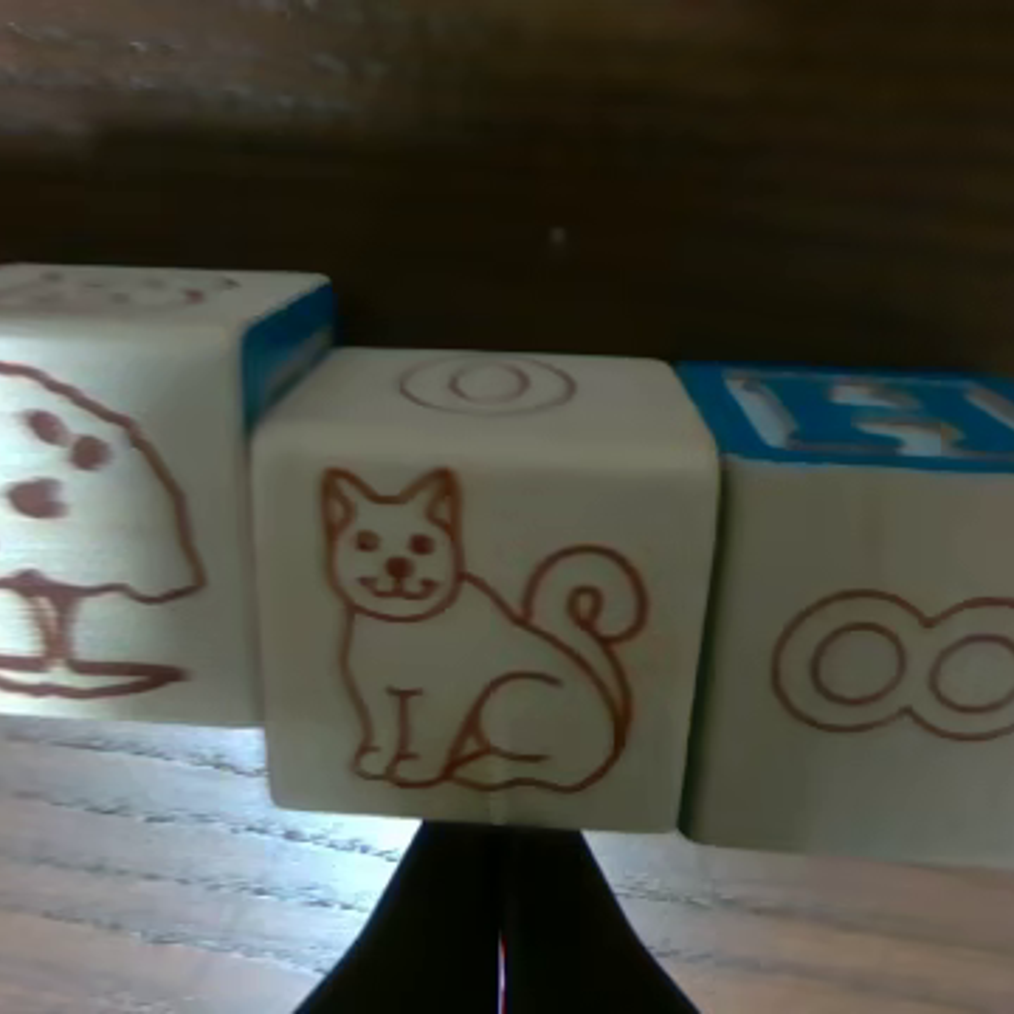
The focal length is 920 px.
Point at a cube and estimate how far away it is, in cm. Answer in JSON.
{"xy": [485, 480], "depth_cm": 5.6}
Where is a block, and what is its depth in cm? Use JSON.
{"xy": [956, 530], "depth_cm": 5.6}
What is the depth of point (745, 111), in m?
0.076
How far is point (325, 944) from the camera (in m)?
0.109
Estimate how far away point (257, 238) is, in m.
0.081
